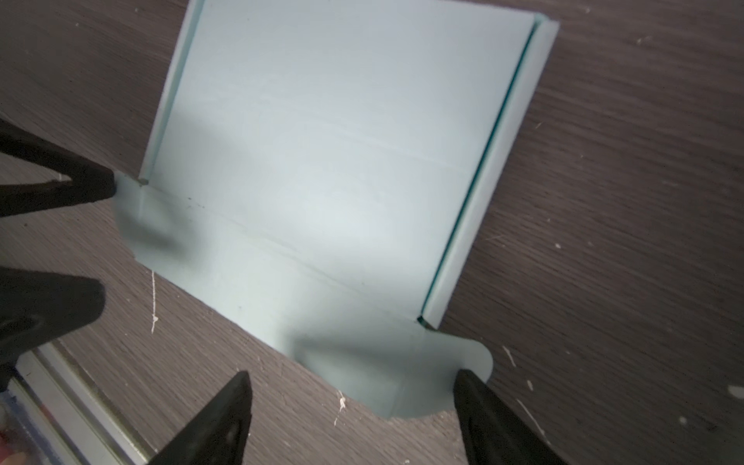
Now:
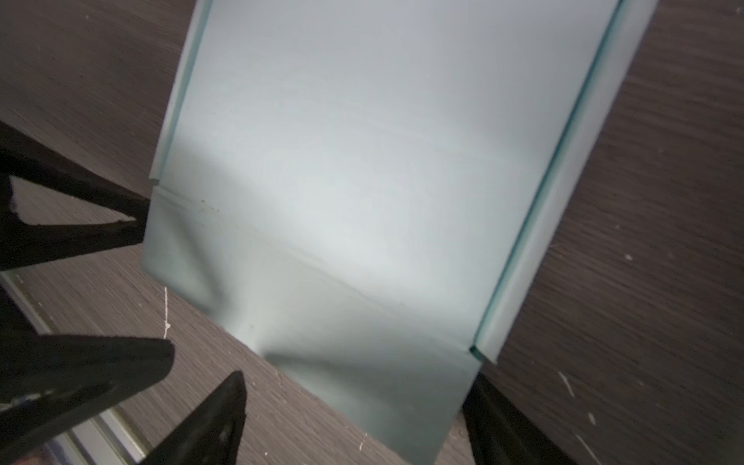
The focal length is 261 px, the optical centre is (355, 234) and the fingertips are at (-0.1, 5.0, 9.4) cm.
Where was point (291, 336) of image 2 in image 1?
[275, 316]
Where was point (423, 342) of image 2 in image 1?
[380, 315]
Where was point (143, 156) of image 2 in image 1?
[132, 158]
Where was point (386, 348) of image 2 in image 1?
[350, 323]
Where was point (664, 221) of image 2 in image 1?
[584, 214]
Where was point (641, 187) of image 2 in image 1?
[566, 186]
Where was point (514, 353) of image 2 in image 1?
[465, 331]
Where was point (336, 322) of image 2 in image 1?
[307, 303]
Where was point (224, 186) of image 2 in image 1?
[211, 184]
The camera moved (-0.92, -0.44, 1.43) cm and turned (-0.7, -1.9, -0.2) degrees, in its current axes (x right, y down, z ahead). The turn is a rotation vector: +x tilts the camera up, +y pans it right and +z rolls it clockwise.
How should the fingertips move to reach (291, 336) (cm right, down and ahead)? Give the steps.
Match in image 1: (275, 316)
Lens distortion: small
Corrected for the turn = (275, 316) rotated by (0.7, 1.9, 0.2) degrees = (284, 311)
Parallax in y = 311 - 336 = -25 px
Pixels from centre = 311 - 234 = 77 px
Depth = (focal length * move down - pixels from centre * move ahead) / parallax = (261 * (-0.44) - 77 * 1.43) / (-25) = (-114.84 - 110.11) / (-25) = -224.95 / (-25) = 9.0 cm
Right of the camera: about -2.2 cm
Down from the camera: about 3.3 cm
Offset = (right, down, depth) - fingertips = (-2.2, 3.3, 9.0) - (-0.1, 5.0, 9.4) = (-2.1, -1.7, -0.4) cm
If I closed now, would that point be between the fingertips? maybe
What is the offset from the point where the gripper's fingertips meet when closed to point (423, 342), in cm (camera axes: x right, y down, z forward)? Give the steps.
Match in image 1: (380, 315)
Lens distortion: small
Corrected for the turn = (380, 315) rotated by (0.7, 1.9, 0.2) degrees = (388, 312)
Parallax in x = 388 - 423 = -35 px
Pixels from centre = 388 - 355 = 33 px
Depth = (focal length * move right - pixels from centre * move ahead) / parallax = (261 * (-0.92) - 33 * 1.43) / (-35) = (-240.12 - 47.19) / (-35) = -287.31 / (-35) = 8.2 cm
Right of the camera: about 2.2 cm
Down from the camera: about 3.2 cm
Offset = (right, down, depth) - fingertips = (2.2, 3.2, 8.2) - (-0.1, 5.0, 9.4) = (2.3, -1.8, -1.2) cm
If I closed now, would that point be between the fingertips? no
